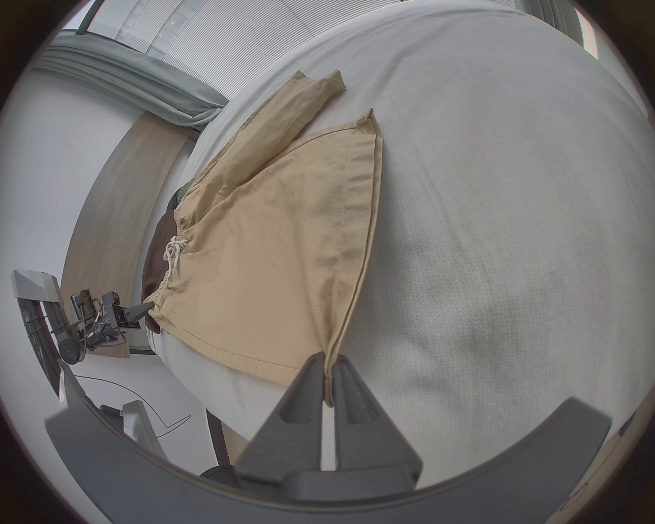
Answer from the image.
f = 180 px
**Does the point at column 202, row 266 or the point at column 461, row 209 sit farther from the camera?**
Farther: the point at column 202, row 266

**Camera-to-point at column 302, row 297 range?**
Looks like 13.8 cm.

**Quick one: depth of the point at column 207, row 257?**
Its depth is about 24.6 cm.

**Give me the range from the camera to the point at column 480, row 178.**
Its depth is about 9.1 cm.

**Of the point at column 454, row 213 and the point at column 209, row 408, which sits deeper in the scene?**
The point at column 209, row 408 is further.

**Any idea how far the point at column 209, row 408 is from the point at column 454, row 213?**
My estimate is 39.3 cm.

